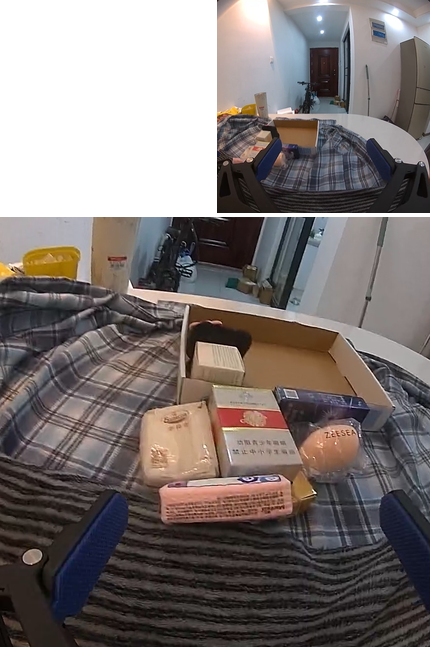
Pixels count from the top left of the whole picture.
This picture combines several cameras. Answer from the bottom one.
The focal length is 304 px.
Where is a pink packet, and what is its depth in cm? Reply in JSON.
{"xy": [224, 499], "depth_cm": 15.0}
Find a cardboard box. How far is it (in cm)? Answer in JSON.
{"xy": [364, 387], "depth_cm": 38.5}
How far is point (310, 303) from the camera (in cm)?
175.3
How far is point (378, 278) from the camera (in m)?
1.55
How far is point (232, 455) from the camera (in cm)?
20.2
